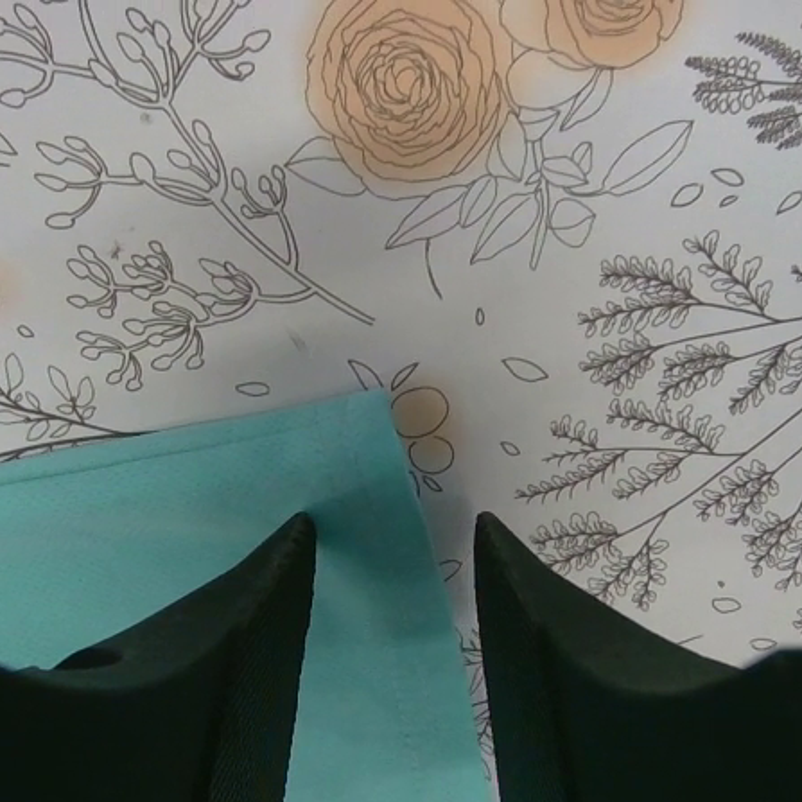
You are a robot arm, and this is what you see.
Lining my fingers up with the teal cloth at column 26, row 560 takes a sideways move of 8 cm to the left.
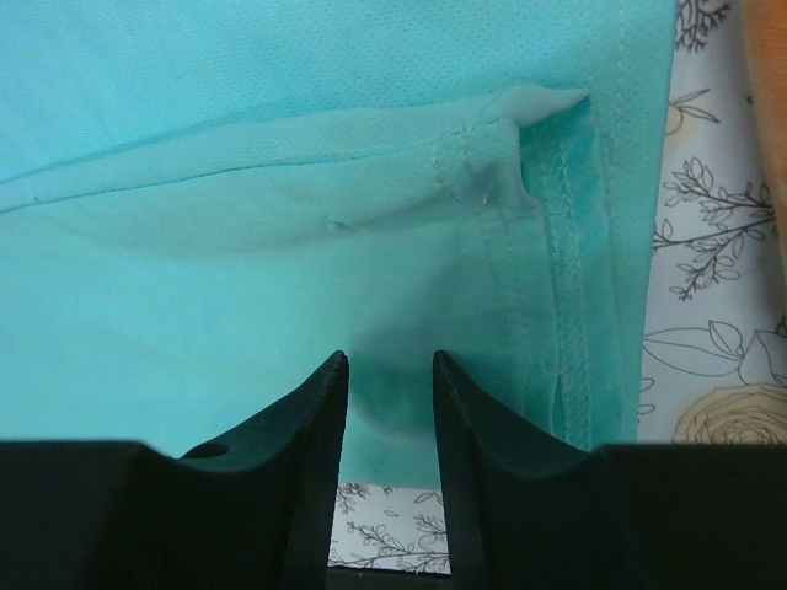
Lining my fingers up with the cloth at column 250, row 189 takes a sideways move of 4 cm to the left.
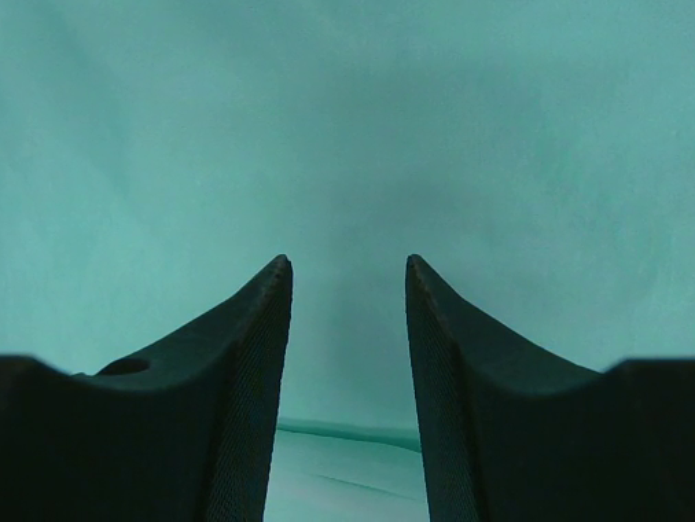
Lining my fingers up with the teal cloth at column 173, row 92 takes a sideways move of 7 cm to the left.
